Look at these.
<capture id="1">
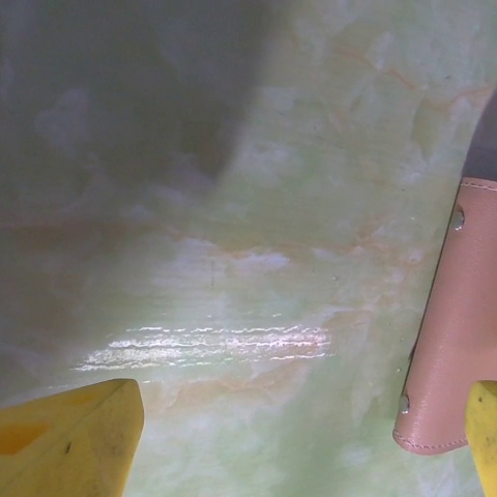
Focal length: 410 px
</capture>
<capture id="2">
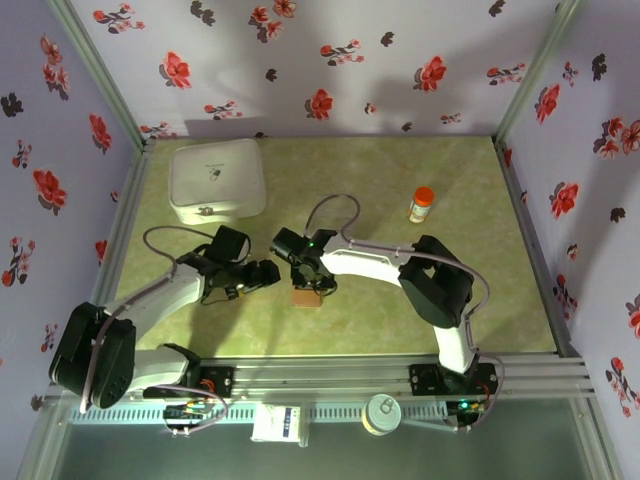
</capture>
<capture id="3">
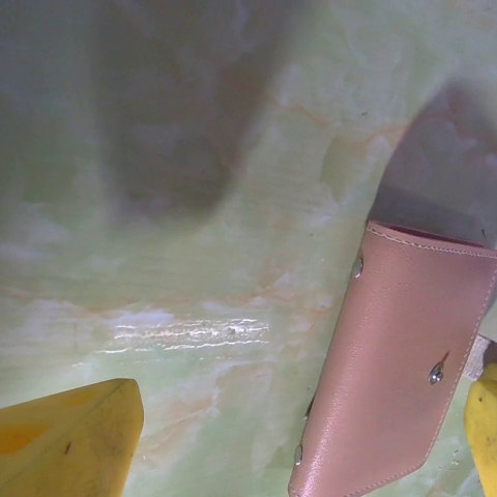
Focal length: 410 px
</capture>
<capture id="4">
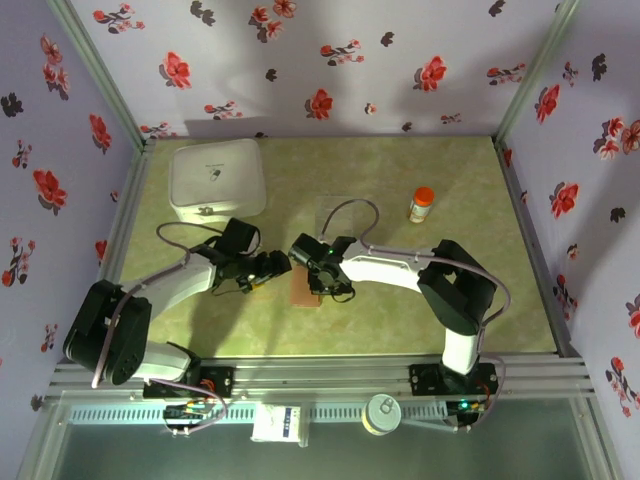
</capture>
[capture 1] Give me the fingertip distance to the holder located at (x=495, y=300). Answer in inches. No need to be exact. 4 inches
